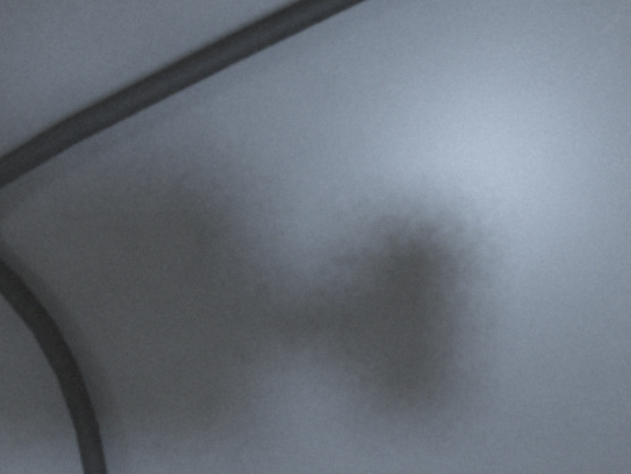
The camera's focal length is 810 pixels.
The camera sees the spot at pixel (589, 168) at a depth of 15.5 centimetres.
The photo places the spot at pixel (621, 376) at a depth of 16.4 centimetres.
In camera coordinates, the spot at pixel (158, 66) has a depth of 14.9 centimetres.
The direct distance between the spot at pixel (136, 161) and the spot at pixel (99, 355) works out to 4.0 centimetres.
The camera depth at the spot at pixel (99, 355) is 16.1 centimetres.
